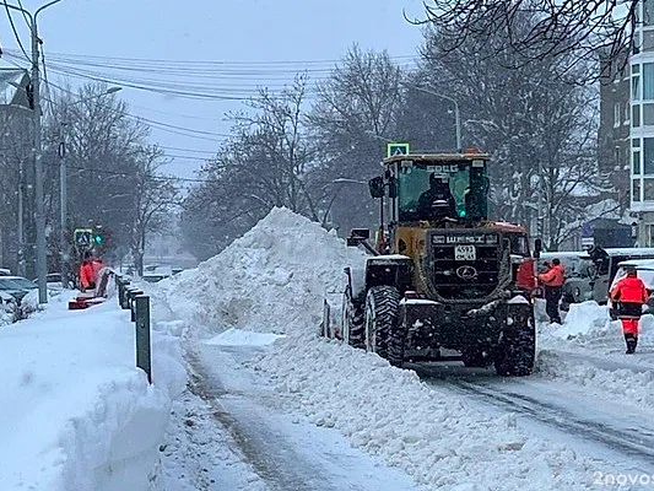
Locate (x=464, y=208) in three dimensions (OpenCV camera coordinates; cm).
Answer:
(206, -56, 1892)

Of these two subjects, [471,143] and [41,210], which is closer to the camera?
[41,210]

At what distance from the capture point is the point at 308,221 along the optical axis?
34.2 metres

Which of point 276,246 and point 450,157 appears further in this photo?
point 276,246

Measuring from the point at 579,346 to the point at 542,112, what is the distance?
25.5m

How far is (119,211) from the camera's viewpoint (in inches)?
2959

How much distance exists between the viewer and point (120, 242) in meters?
77.0

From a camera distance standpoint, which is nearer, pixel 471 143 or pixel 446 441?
pixel 446 441

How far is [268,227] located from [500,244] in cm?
1671

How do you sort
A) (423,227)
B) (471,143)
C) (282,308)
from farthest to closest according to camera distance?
(471,143)
(282,308)
(423,227)

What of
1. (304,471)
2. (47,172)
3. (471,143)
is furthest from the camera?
(47,172)

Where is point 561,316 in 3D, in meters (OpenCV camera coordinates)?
(5.98, 1.80, 32.23)

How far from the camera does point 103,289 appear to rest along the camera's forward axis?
2680 centimetres

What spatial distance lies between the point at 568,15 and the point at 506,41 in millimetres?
5361

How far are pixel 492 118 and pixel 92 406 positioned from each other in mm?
42743

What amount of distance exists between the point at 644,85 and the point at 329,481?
156ft

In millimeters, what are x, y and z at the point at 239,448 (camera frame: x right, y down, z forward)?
(-771, 1797, 11148)

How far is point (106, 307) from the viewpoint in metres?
16.7

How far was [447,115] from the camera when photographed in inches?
2056

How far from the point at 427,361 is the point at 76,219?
1810 inches

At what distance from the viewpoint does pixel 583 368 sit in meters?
17.1

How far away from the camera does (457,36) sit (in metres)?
15.3

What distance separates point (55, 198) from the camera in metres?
65.2
